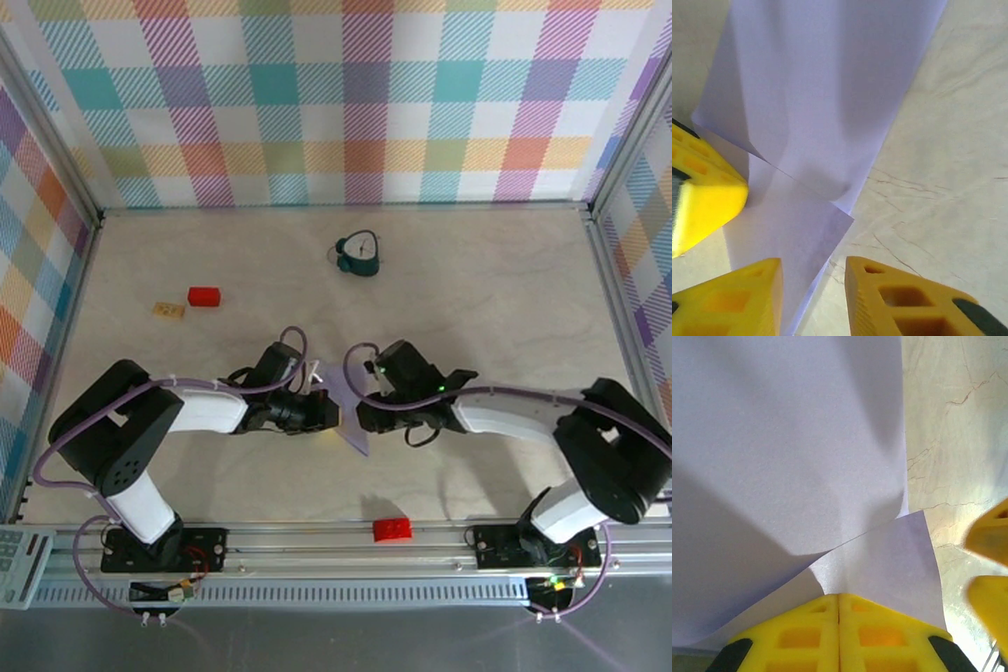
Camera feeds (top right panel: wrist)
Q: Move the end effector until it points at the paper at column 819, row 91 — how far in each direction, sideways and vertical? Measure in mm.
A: Right by 3 millimetres, up by 50 millimetres
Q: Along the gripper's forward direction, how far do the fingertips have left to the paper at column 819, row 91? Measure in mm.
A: 52 millimetres
